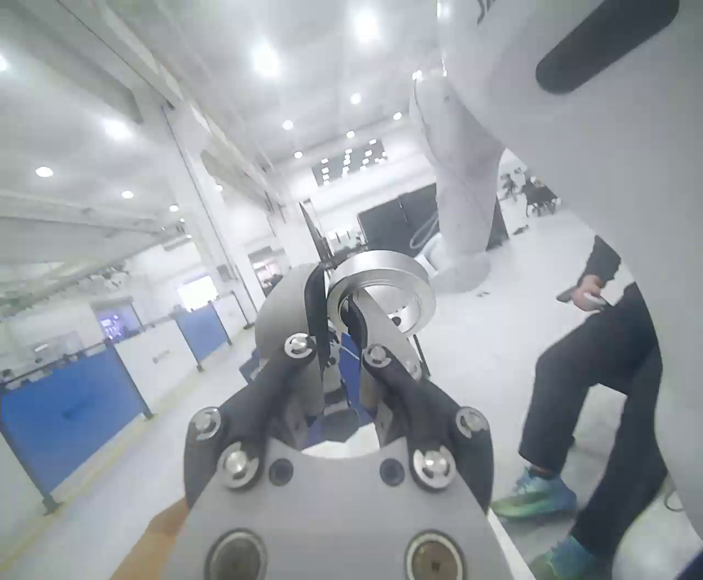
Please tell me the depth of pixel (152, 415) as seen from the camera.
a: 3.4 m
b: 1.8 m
a
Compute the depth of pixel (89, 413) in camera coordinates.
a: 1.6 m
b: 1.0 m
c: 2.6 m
c
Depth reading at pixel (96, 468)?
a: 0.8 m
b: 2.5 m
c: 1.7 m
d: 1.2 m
b
